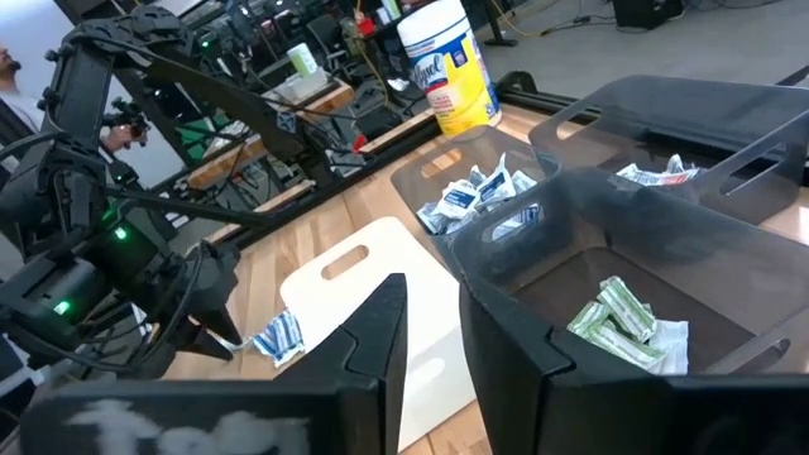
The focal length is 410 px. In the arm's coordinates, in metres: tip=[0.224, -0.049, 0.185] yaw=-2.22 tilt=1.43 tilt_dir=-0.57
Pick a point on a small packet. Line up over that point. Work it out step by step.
Small packet: at (636, 320)
Going straight down, the gripper lands: below the picture
Gap right in the picture: about 0.077 m
Gap up in the picture: about 0.134 m
Picture right, in the arm's axes = (cos(yaw), sin(yaw)) = (cos(-2.22), sin(-2.22)) = (-0.605, -0.797)
Picture up, in the arm's axes = (-sin(yaw), cos(yaw)) = (0.797, -0.605)
Move = gap right * picture right + gap up * picture up = 0.077 * (-0.605, -0.797) + 0.134 * (0.797, -0.605) = (0.060, -0.142) m
Goal = tip + move = (0.224, -0.049) + (0.060, -0.142) = (0.284, -0.191) m
Length of the move = sqrt(0.060^2 + (-0.142)^2) = 0.154 m
Lined up before moving (within 0.02 m)? 0.154 >= 0.02, so no
